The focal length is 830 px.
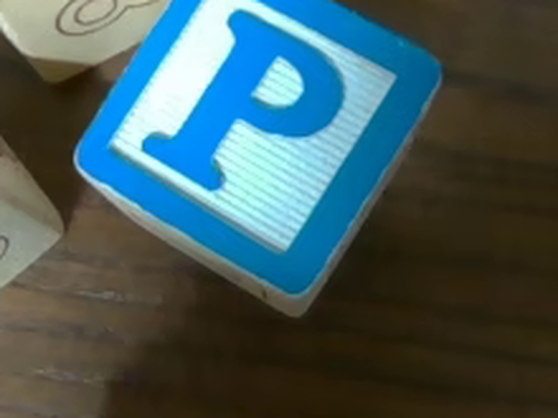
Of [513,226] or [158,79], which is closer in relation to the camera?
[158,79]

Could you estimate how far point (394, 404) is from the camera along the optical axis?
0.112 meters

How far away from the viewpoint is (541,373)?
112 mm

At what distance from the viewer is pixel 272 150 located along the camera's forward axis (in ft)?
0.288

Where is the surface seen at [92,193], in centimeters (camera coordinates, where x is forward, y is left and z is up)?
(11.8, 2.7, 0.2)

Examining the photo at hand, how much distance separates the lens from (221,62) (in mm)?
90

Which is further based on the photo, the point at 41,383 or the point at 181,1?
the point at 41,383

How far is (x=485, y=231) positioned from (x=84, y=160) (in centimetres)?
5.7

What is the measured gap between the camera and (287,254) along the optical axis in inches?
3.37

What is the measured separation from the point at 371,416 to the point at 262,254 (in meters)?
0.037

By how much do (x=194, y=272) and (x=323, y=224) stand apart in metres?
0.035

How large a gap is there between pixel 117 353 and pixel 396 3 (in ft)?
0.209

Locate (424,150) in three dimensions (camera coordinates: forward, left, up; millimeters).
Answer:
(119, -20, 8)

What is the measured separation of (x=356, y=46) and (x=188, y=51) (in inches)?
0.70

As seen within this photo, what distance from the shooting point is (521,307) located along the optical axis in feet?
0.374

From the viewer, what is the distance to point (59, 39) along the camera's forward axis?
0.357 ft

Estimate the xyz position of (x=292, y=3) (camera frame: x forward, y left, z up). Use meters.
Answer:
(0.091, -0.001, 0.022)

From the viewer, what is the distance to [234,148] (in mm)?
88

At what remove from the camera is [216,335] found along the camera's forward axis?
0.374 feet

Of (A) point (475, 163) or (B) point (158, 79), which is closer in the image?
(B) point (158, 79)
